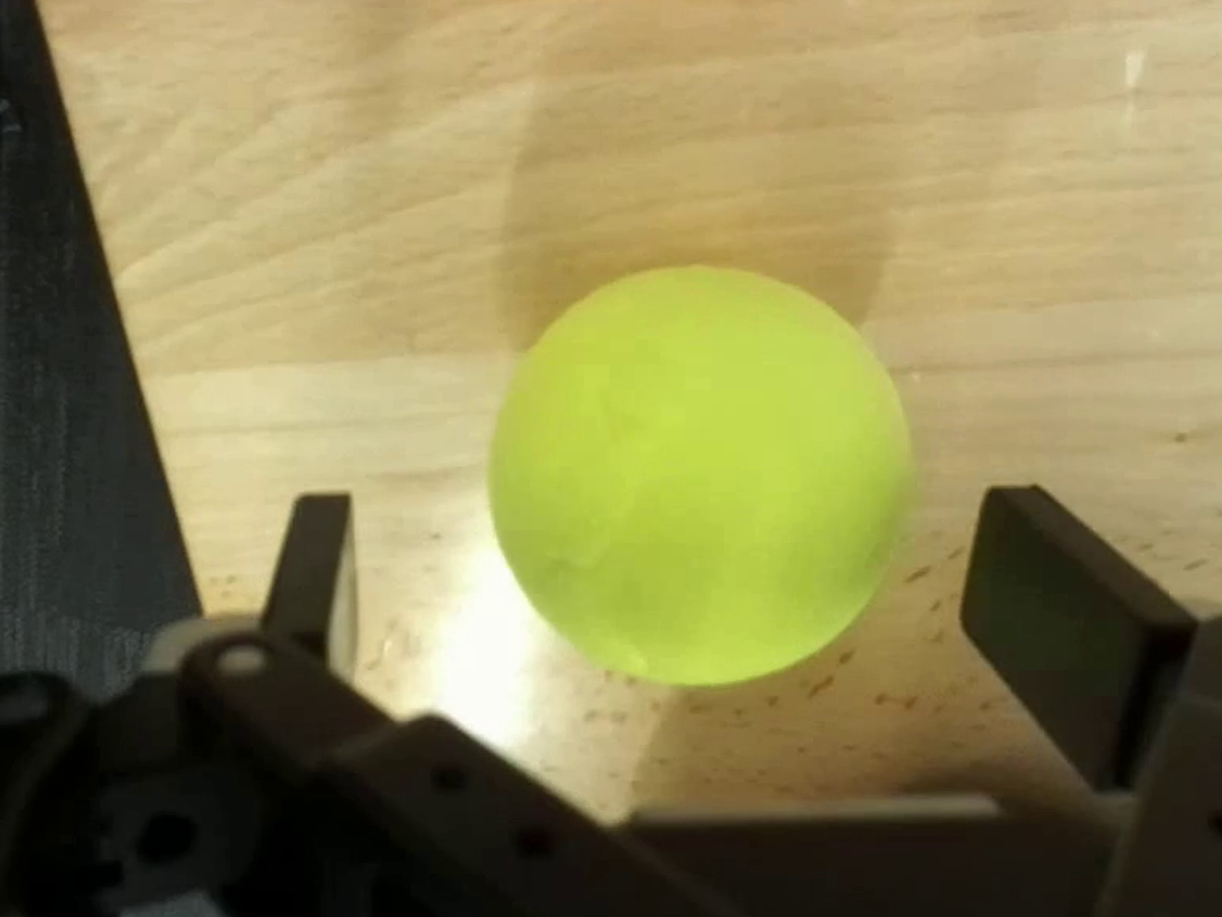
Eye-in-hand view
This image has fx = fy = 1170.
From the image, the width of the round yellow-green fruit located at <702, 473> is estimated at 5.6cm.
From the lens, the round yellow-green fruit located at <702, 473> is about 14.7cm away.
